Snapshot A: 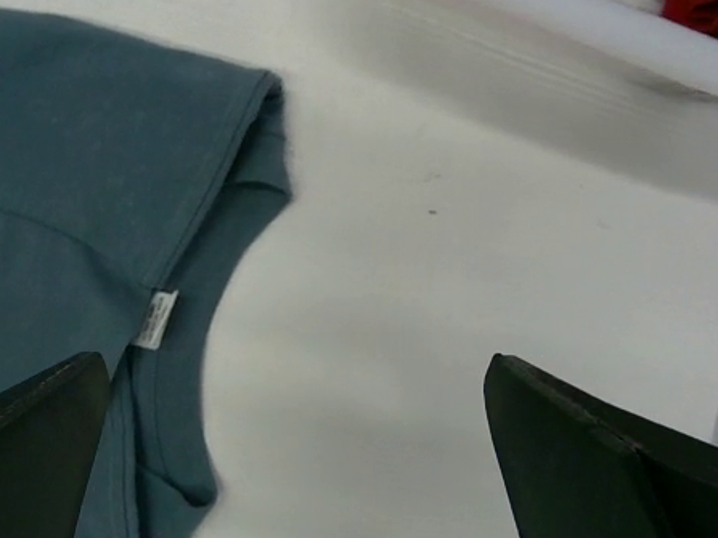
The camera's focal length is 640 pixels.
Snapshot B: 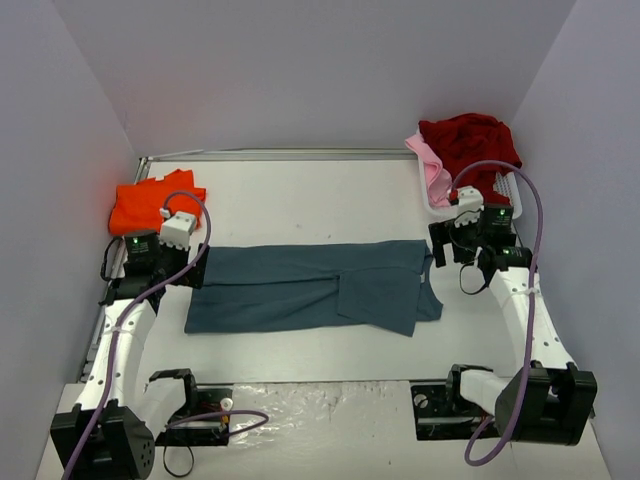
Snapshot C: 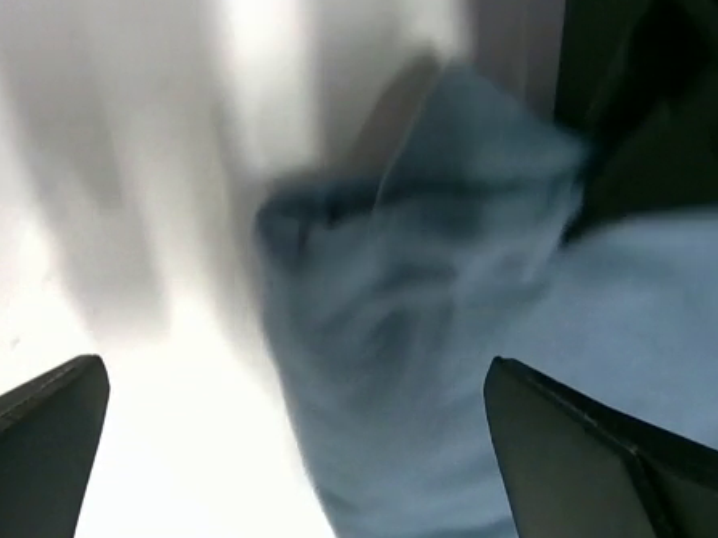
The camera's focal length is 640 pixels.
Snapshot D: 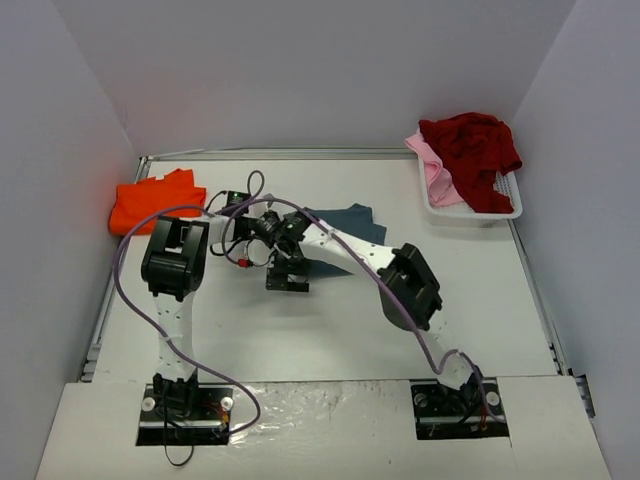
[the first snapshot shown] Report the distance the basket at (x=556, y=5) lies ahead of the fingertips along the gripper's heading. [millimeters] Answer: 120 mm ahead.
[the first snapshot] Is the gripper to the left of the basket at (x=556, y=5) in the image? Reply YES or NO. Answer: YES
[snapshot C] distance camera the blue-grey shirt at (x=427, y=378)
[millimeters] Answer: Approximately 198 mm.
